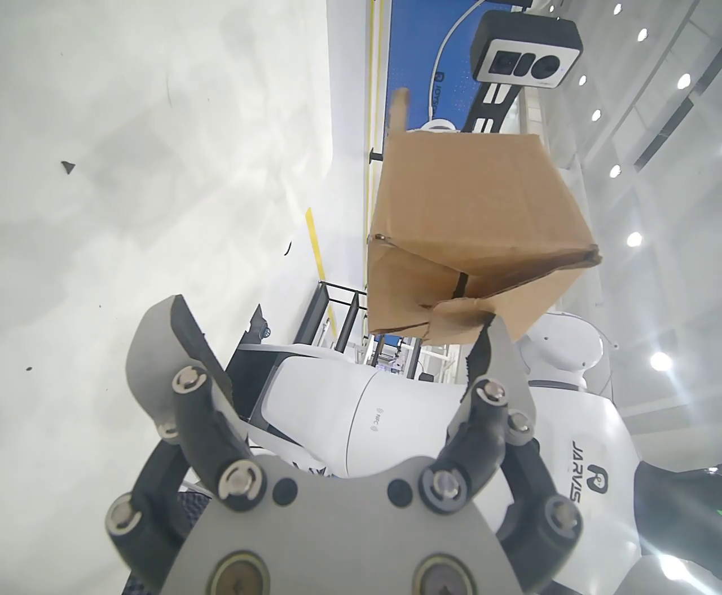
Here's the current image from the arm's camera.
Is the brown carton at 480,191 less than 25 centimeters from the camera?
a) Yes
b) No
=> a
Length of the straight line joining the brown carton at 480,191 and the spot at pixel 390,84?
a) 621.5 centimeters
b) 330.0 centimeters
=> b
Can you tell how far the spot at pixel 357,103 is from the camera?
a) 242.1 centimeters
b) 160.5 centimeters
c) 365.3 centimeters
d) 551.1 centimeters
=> a
